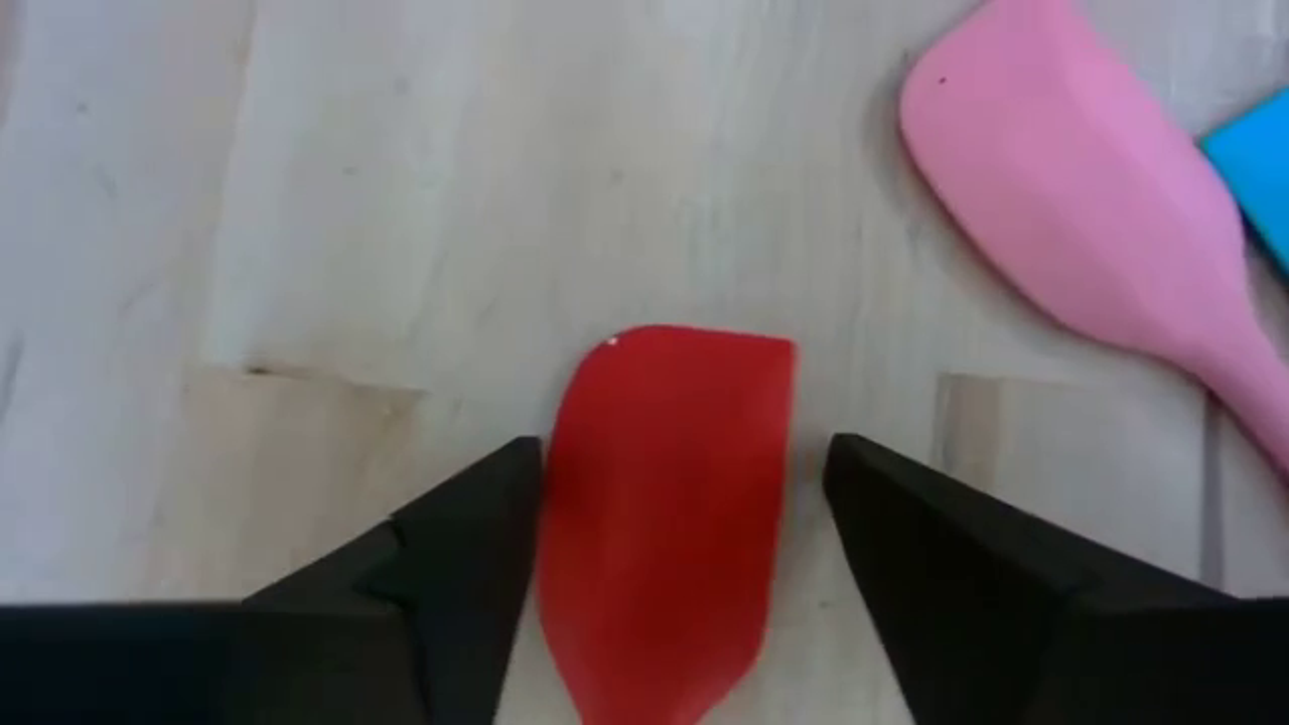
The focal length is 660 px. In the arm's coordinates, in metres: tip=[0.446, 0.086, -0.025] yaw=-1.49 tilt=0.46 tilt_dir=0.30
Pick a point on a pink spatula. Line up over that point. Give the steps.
Pink spatula: pixel (1068, 184)
Where the gripper would land: (704, 469)
Gap right in the image ~ 0.054 m
Gap up in the image ~ 0.043 m
Image right, in the arm's axes = (cos(yaw), sin(yaw)) = (cos(-1.49), sin(-1.49)) = (0.081, -0.997)
Image up, in the arm's axes = (-sin(yaw), cos(yaw)) = (0.997, 0.081)
Move = gap right * image right + gap up * image up = 0.054 * (0.081, -0.997) + 0.043 * (0.997, 0.081) = (0.047, -0.050) m
Target = tip + move = (0.446, 0.086) + (0.047, -0.050) = (0.493, 0.036) m
Distance to move = sqrt(0.047**2 + (-0.050)**2) = 0.069 m
Lined up before the move (within 0.02 m)? 0.069 >= 0.02, so no
